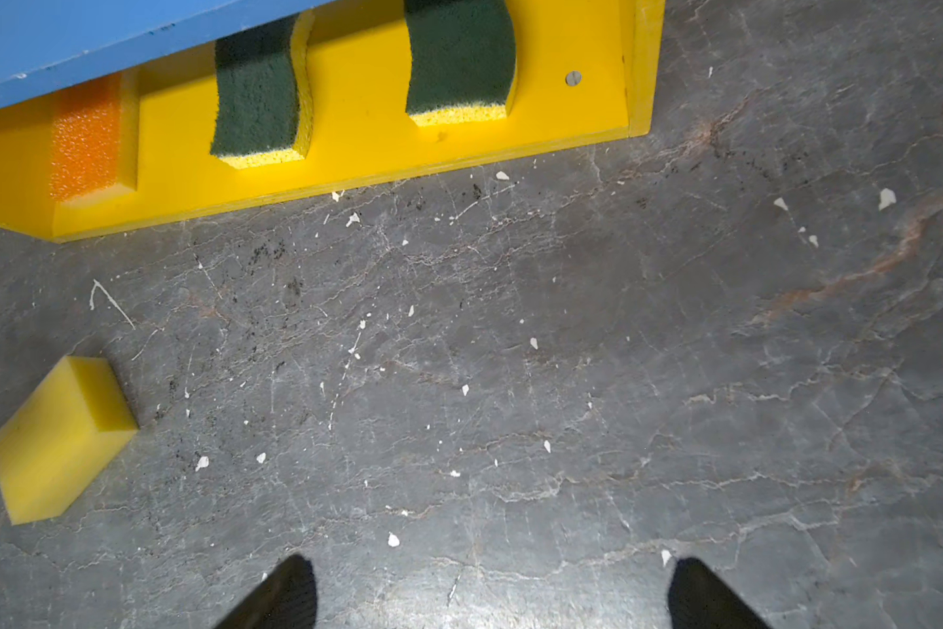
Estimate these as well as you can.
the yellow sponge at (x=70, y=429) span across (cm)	7.7
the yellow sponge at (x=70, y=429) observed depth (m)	0.323
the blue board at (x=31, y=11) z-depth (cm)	21.1
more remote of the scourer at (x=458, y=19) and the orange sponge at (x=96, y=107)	orange sponge
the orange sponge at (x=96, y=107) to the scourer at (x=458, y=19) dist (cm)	31.9
